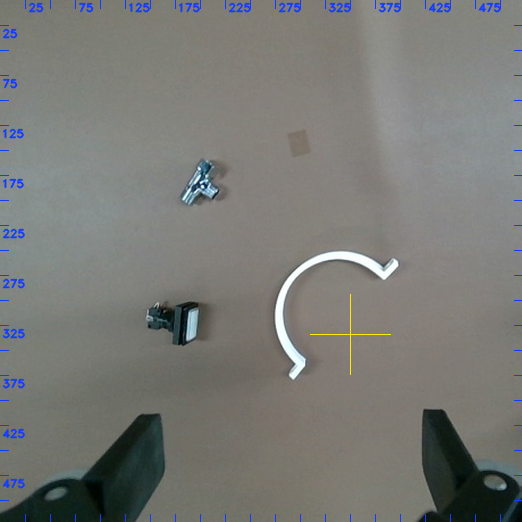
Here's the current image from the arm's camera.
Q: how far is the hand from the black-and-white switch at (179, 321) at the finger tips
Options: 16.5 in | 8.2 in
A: 16.5 in
